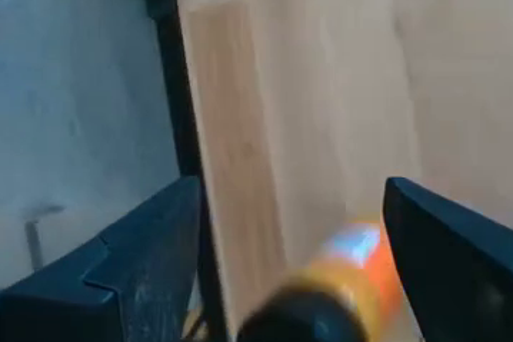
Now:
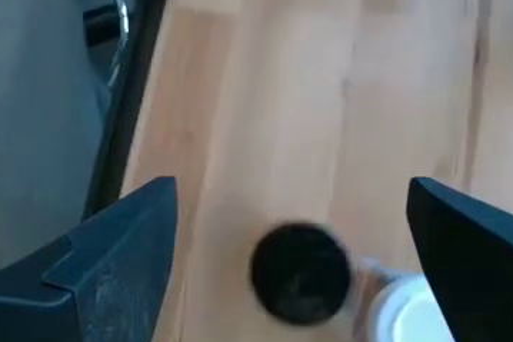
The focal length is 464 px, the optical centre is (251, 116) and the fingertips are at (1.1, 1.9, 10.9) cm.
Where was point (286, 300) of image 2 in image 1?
out of view
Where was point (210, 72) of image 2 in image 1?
[242, 71]
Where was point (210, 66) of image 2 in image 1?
[240, 65]
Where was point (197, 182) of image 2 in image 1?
[271, 196]
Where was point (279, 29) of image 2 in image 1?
out of view
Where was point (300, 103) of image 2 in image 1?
[348, 70]
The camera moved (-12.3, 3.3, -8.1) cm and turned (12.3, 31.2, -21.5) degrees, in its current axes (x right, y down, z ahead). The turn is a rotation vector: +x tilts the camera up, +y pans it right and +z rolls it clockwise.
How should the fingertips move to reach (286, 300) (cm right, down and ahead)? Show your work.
Same point in image 1: out of view, so can't triangulate
Depth by eye ≈ 20.6 cm
Right of the camera = (x - centre x) · depth / focal length = (286 - 251) · 20.6 / 464 = 1.6 cm
Down from the camera = (y - centre y) · depth / focal length = (300 - 116) · 20.6 / 464 = 8.2 cm
From the fingertips = (right, down, depth) - fingertips = (1.6, 8.2, 20.6) - (1.1, 1.9, 10.9) = (0.5, 6.3, 9.7) cm
Between the fingers? no
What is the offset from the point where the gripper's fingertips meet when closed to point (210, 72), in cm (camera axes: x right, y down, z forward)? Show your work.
Same point in image 1: (242, 71)
Lens distortion: small
Without the rotation = (242, 71) rotated by (-12.3, -31.2, 21.5) degrees = (-35, 118)
Parallax in x = -35 - 210 = -245 px
Pixels from centre = -35 - 251 = -286 px
Depth = (focal length · move right - pixels from centre · move ahead) / parallax = (464 · (-12.3) - (-286) · (-8.1)) / (-245) = (-5707.2 - 2316.6) / (-245) = -8023.8 / (-245) = 32.8 cm
Right of the camera = (x - centre x) · depth / focal length = (210 - 251) · 32.8 / 464 = -2.9 cm
Down from the camera = (y - centre y) · depth / focal length = (72 - 116) · 32.8 / 464 = -3.1 cm
From the fingertips = (right, down, depth) - fingertips = (-2.9, -3.1, 32.8) - (1.1, 1.9, 10.9) = (-4.0, -5.0, 21.9) cm
Between the fingers? no
